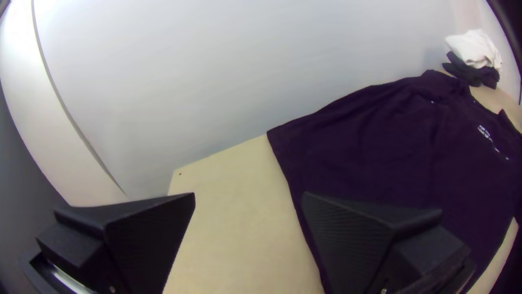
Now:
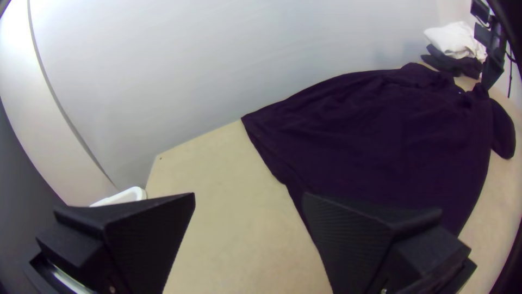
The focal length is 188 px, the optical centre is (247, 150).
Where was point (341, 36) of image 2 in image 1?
[363, 42]
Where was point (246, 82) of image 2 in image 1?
[268, 91]
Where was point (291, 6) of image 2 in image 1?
[313, 11]
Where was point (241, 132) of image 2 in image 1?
[265, 146]
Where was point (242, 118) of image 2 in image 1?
[268, 133]
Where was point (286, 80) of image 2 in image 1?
[309, 90]
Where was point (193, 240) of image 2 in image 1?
[225, 272]
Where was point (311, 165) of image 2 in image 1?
[350, 189]
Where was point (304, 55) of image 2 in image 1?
[328, 63]
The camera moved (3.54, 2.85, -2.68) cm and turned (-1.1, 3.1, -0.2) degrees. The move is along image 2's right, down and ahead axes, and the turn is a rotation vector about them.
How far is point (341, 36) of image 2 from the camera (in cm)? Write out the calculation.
Same point in image 1: (363, 42)
Lens distortion: too large to triangulate
Depth by eye ~ 47.9 cm
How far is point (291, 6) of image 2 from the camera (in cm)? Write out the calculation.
Same point in image 1: (313, 11)
Lens distortion: too large to triangulate
Depth by eye ~ 42.0 cm
